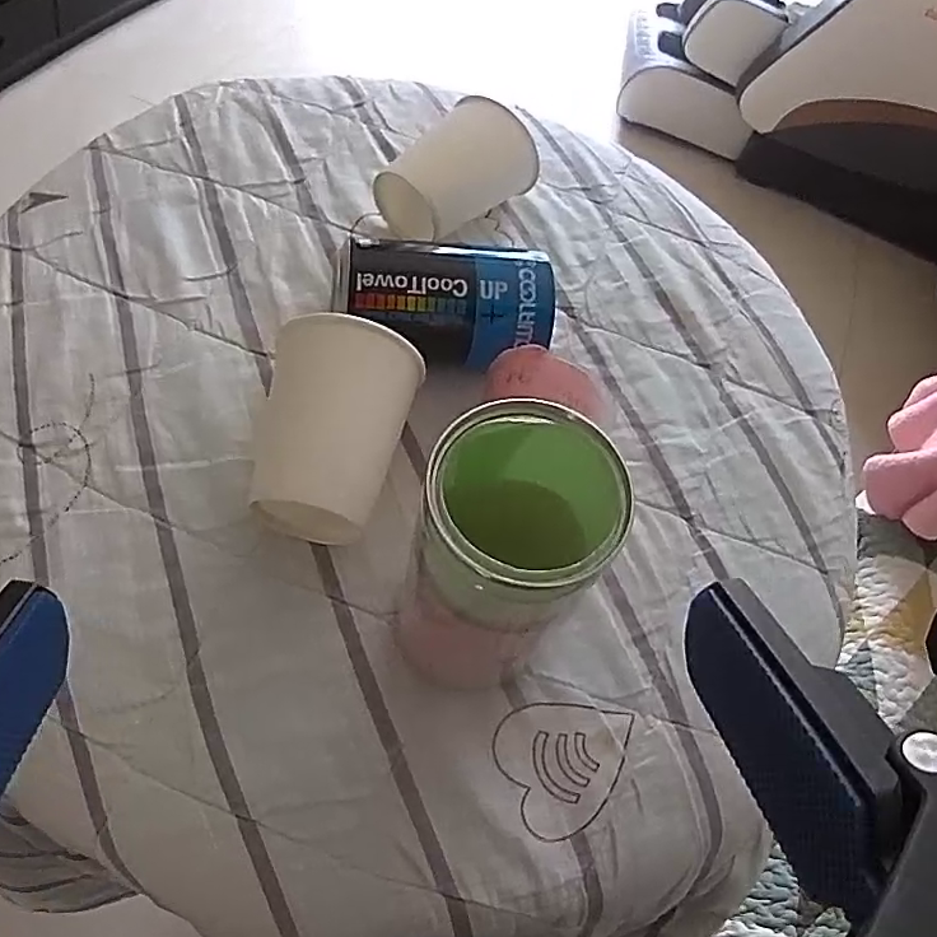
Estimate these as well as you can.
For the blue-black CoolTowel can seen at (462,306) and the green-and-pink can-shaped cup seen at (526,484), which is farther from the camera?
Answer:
blue-black CoolTowel can
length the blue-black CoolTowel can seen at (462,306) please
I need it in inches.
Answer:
4.3
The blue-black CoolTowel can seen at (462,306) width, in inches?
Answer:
2.4
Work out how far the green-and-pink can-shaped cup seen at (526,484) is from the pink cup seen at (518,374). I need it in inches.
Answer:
3.6
